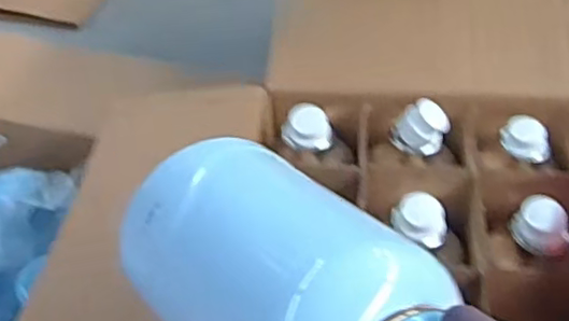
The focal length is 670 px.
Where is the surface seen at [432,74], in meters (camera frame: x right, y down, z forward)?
(0.172, -0.099, 0.759)

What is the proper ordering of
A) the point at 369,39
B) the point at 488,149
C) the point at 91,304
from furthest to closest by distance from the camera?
1. the point at 369,39
2. the point at 488,149
3. the point at 91,304

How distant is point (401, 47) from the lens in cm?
79.0

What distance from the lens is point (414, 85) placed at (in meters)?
0.759

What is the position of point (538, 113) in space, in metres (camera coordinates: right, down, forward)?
(0.289, -0.053, 0.735)

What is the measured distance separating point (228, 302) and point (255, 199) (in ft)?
0.189

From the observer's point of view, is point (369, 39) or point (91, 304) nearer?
point (91, 304)

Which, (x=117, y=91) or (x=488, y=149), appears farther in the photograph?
(x=117, y=91)

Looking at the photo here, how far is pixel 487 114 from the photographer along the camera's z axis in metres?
0.724

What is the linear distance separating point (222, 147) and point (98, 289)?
24.9 cm

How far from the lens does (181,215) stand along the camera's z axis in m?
0.410

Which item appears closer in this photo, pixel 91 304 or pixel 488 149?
pixel 91 304

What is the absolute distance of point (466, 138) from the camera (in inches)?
28.66

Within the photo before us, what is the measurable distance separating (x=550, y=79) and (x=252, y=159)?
44.5 centimetres

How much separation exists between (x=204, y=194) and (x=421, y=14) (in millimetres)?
503

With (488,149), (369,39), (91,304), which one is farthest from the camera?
(369,39)

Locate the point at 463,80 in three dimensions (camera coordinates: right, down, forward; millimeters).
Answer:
(204, -91, 744)

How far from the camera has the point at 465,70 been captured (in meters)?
0.752

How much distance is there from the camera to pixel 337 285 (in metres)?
0.347

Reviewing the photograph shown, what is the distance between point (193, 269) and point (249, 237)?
43 mm

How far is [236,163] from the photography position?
42.1cm

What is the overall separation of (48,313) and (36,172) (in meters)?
0.408

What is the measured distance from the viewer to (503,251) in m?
0.658
